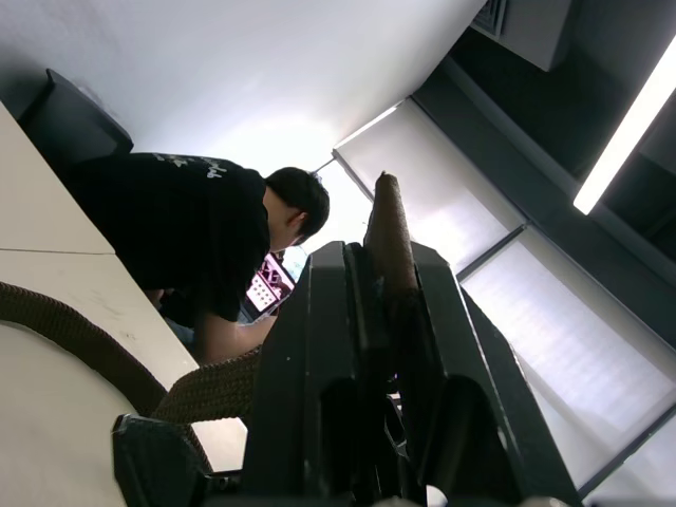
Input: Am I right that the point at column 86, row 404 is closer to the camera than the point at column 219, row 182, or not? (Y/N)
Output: Y
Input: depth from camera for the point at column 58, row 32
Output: about 103.4cm
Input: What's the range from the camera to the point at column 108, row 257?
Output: about 50.7cm
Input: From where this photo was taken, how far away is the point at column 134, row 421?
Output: about 7.9cm
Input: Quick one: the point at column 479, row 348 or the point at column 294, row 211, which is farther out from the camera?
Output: the point at column 294, row 211
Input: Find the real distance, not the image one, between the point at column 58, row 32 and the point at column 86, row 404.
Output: about 111.8cm
